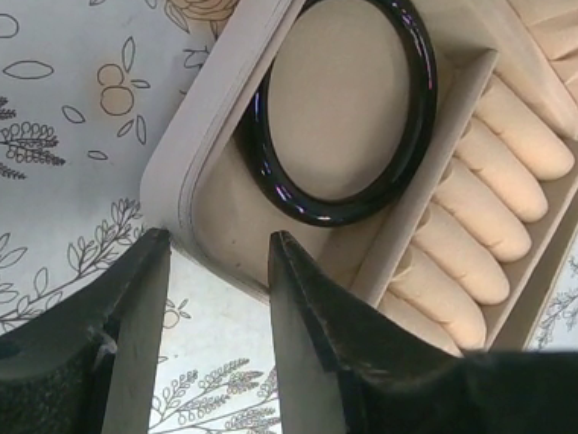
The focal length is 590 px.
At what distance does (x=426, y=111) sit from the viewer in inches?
7.43

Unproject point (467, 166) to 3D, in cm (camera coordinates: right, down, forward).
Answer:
(5.9, -1.7, 20.4)

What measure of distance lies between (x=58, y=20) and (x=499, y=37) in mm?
131

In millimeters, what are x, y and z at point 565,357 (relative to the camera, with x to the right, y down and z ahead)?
(16, 8, 37)

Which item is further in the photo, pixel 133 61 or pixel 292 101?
pixel 292 101

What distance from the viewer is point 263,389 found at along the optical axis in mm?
197

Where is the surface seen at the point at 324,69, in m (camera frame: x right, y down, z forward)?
(0.010, -0.043, 0.172)

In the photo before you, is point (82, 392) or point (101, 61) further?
point (101, 61)

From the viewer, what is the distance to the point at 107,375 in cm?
7.5

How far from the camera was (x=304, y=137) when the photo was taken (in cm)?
17.4

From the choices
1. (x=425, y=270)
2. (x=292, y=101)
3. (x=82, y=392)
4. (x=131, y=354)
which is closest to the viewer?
(x=82, y=392)

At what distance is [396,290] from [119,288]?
0.111 metres

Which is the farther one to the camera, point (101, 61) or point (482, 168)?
point (482, 168)

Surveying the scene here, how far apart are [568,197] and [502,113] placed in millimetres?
42

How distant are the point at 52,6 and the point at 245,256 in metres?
0.084

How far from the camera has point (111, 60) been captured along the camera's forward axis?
14.3 centimetres

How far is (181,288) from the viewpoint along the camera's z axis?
17.0 cm

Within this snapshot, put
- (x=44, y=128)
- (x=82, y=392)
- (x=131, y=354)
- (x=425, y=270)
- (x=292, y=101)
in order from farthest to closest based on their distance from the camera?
(x=425, y=270), (x=292, y=101), (x=44, y=128), (x=131, y=354), (x=82, y=392)

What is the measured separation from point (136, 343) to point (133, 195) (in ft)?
0.214

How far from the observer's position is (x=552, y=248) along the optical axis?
0.768 feet

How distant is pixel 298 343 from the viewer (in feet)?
0.299

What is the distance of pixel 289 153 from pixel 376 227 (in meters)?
0.041

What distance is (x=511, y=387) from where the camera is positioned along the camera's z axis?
36 mm
